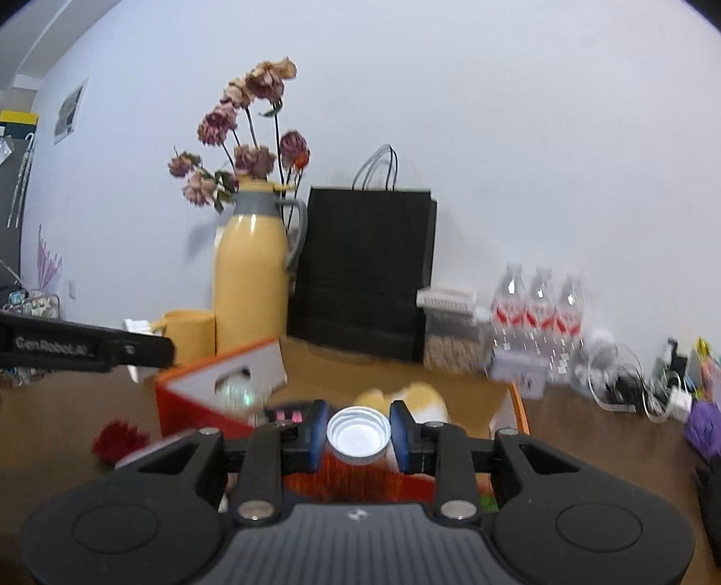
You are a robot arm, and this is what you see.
The distance from the camera to the smaller white cap at (358, 437) is 112 millimeters.
The point at (441, 556) has a depth from the camera of 40 millimeters.
In the real scene, the point at (466, 385) and the smaller white cap at (358, 437) are separated by 319 millimeters, point to point.
Checking the point at (352, 85) against the point at (512, 573), the one with less depth is the point at (512, 573).
The distance separating the point at (512, 573) and the point at (441, 556) is roughly 12 millimeters.
Given the point at (466, 385) and the point at (404, 62), the farther one from the lens is the point at (404, 62).
